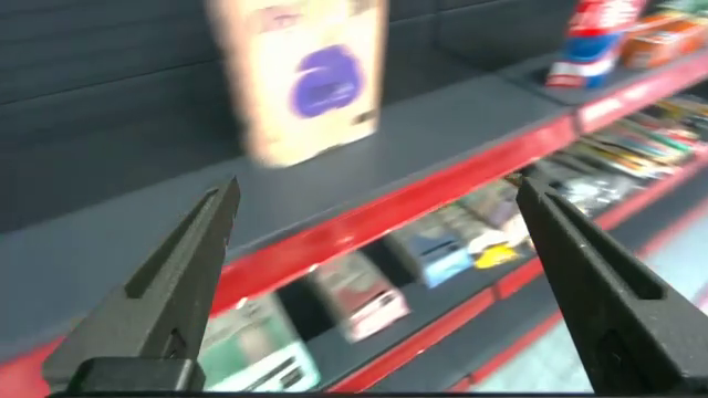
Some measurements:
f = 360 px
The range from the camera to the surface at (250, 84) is 34 centimeters.
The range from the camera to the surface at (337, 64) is 35 centimeters.
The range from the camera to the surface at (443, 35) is 70 centimeters.
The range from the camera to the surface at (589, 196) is 86 centimeters.
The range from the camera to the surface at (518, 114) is 47 centimeters.
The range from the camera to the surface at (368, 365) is 66 centimeters.
